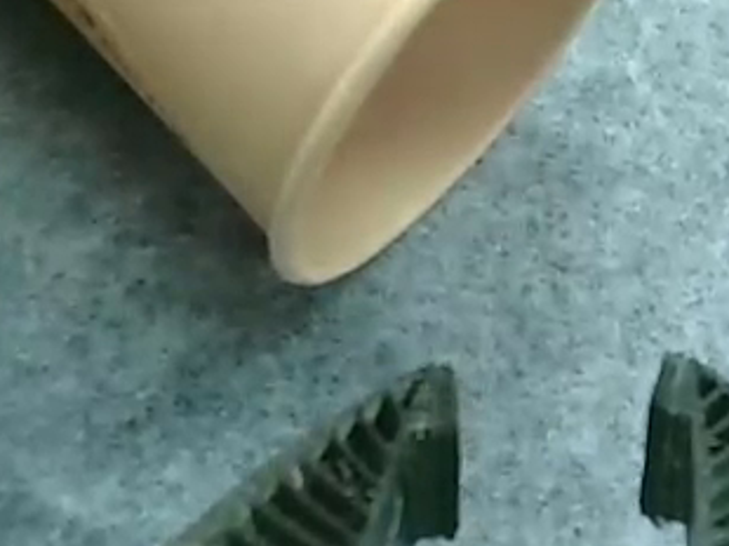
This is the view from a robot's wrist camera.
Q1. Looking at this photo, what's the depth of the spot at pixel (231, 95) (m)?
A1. Approximately 0.122 m.

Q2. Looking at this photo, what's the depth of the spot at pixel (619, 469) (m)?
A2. Approximately 0.172 m.

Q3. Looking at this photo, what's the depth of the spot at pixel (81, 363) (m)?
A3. Approximately 0.169 m.

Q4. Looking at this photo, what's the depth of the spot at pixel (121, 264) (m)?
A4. Approximately 0.173 m.

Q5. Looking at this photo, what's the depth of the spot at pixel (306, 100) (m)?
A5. Approximately 0.114 m.

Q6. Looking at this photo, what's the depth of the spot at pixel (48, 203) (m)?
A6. Approximately 0.175 m.

